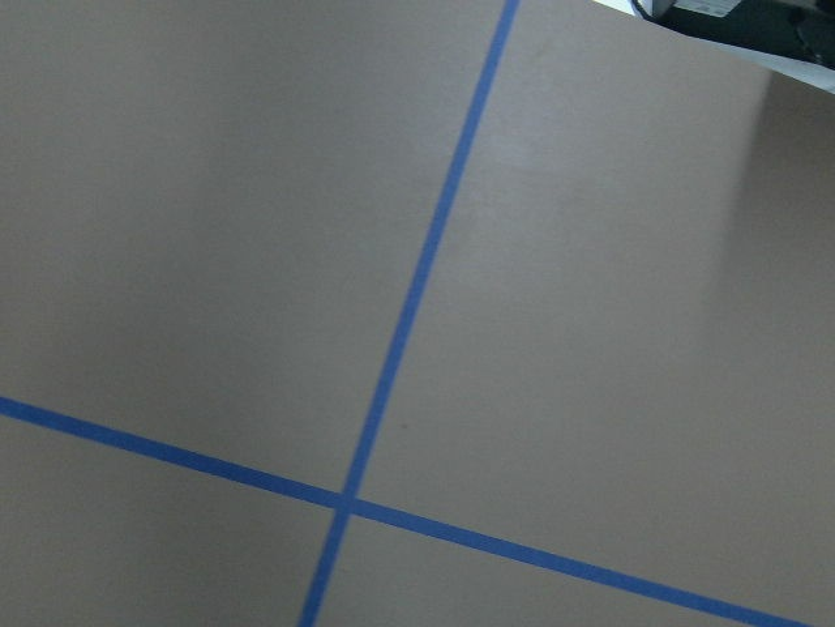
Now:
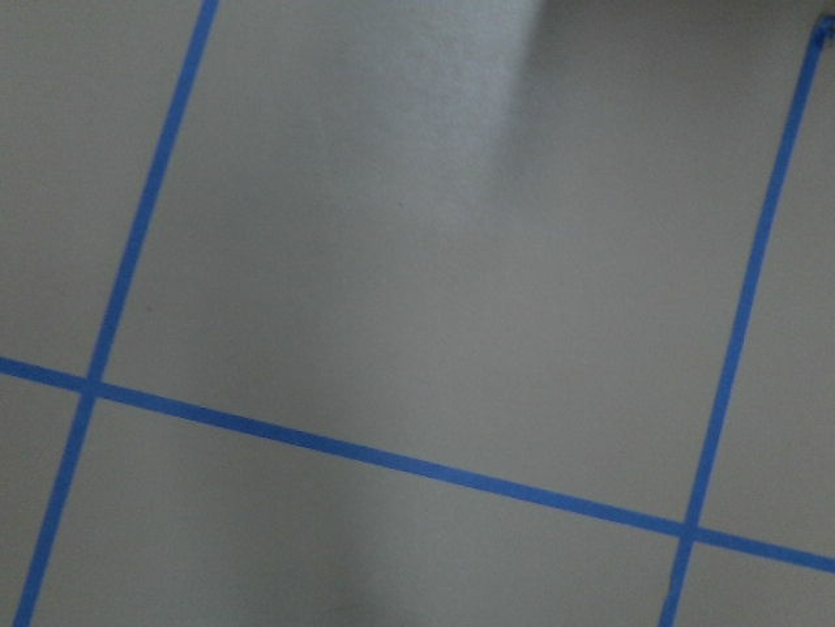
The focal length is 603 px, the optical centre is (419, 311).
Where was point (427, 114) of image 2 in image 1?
[655, 253]
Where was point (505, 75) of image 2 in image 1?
[720, 222]
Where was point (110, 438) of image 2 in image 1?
[365, 556]
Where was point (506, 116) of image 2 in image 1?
[723, 258]
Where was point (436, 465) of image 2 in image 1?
[669, 587]
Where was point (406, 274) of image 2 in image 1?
[640, 400]
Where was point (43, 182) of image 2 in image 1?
[311, 301]
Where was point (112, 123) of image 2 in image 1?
[377, 248]
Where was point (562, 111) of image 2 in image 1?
[769, 256]
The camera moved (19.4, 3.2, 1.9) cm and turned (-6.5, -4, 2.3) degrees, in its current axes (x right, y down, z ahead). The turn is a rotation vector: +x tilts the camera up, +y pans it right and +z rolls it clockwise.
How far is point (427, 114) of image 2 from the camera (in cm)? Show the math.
Same point in image 1: (655, 253)
Lens distortion: small
Corrected for the turn = (655, 253) rotated by (6.5, 4, -2.3) degrees = (706, 169)
Parallax in x = 706 - 427 = 279 px
Pixels from centre = 706 - 419 = 287 px
Depth = (focal length × move right - pixels from centre × move ahead) / parallax = (603 × 19.4 - 287 × 1.9) / 279 = (11698.2 - 545.3) / 279 = 11152.9 / 279 = 40.0 cm
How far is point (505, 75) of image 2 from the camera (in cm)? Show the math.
Same point in image 1: (720, 222)
Lens distortion: small
Corrected for the turn = (720, 222) rotated by (6.5, 4, -2.3) degrees = (778, 132)
Parallax in x = 778 - 505 = 273 px
Pixels from centre = 778 - 419 = 359 px
Depth = (focal length × move right - pixels from centre × move ahead) / parallax = (603 × 19.4 - 359 × 1.9) / 273 = (11698.2 - 682.1) / 273 = 11016.1 / 273 = 40.4 cm
